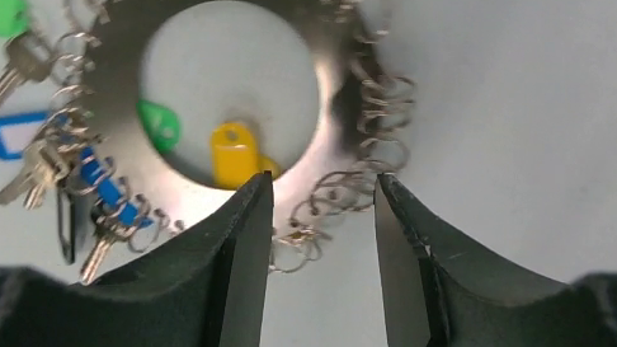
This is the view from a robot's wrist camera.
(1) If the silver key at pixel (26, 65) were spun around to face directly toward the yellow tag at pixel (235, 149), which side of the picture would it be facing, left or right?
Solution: right
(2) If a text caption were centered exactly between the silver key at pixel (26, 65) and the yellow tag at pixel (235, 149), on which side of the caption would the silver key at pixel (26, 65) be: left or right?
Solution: left
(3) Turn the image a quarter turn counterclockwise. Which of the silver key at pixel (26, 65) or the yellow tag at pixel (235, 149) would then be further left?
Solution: the silver key
